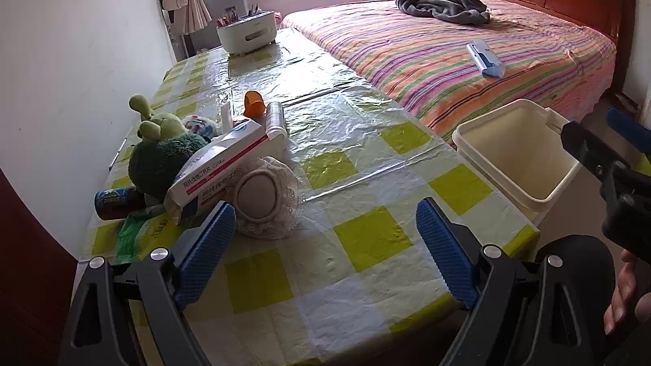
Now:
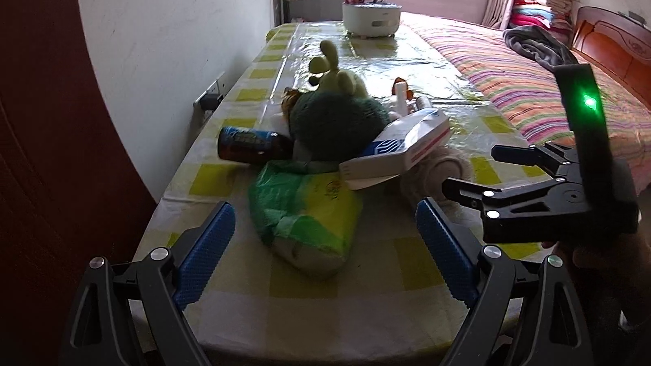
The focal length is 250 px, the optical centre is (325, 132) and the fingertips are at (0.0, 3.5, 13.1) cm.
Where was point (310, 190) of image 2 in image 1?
[143, 233]
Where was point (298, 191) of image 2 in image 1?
[136, 236]
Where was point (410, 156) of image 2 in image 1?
[182, 189]
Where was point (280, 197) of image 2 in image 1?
[126, 244]
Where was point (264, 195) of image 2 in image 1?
[118, 245]
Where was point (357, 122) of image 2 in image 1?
[161, 165]
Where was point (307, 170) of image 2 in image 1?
[150, 215]
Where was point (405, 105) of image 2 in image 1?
[231, 125]
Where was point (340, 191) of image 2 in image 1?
[163, 229]
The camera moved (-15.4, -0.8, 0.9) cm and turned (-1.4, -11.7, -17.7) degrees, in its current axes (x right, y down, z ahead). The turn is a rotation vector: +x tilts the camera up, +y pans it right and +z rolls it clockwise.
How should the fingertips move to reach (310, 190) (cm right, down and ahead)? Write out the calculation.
Match in image 1: (143, 233)
Lens distortion: too large to triangulate
Estimated depth: about 22.4 cm
Right of the camera = (x - centre x) * depth / focal length = (310 - 325) * 22.4 / 250 = -1.3 cm
Down from the camera = (y - centre y) * depth / focal length = (190 - 132) * 22.4 / 250 = 5.2 cm
From the fingertips = (right, down, depth) - fingertips = (-1.3, 5.2, 22.4) - (0.0, 3.5, 13.1) = (-1.3, 1.7, 9.3) cm
Is that point where the fingertips would close? no
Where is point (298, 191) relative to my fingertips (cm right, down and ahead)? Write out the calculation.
Match in image 1: (136, 236)
Lens distortion: too large to triangulate
Estimated depth: about 22.2 cm
Right of the camera: about -2.5 cm
Down from the camera: about 5.4 cm
From the fingertips = (right, down, depth) - fingertips = (-2.5, 5.4, 22.2) - (0.0, 3.5, 13.1) = (-2.5, 1.9, 9.1) cm
Is that point where the fingertips would close? no
